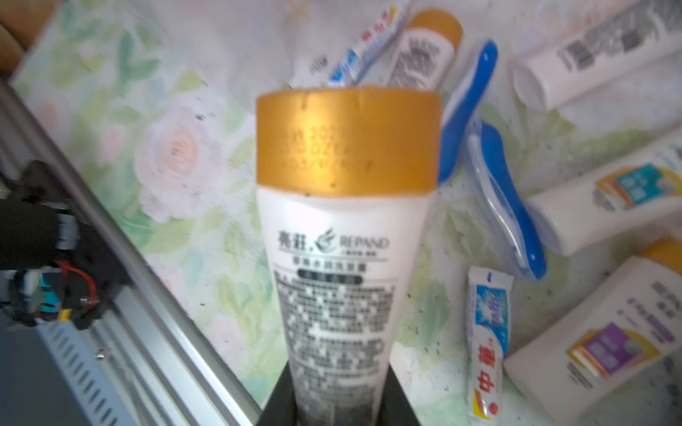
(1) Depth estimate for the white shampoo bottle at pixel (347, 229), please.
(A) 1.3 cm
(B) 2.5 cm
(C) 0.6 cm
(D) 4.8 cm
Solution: D
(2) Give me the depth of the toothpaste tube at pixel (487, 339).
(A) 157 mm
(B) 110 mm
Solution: A
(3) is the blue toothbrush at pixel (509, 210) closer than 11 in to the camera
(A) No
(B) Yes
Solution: B
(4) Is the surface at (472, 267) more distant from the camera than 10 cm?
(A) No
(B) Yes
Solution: B
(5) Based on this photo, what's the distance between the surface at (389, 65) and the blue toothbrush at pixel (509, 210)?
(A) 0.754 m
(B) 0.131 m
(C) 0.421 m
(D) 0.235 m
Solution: B
